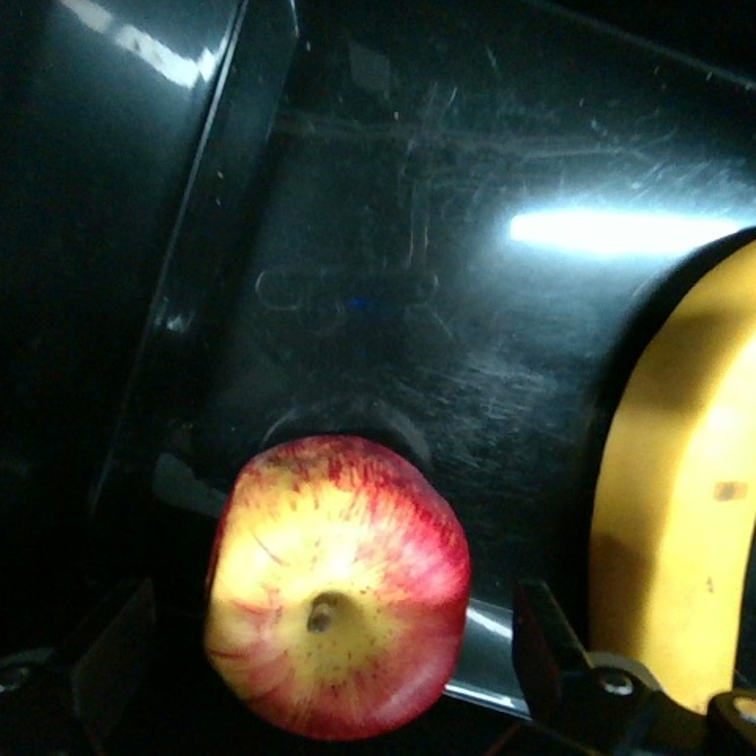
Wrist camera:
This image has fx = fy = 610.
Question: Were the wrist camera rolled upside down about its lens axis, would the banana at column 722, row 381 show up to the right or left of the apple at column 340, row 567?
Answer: left

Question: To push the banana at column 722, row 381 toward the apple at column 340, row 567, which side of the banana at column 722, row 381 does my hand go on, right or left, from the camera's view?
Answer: right

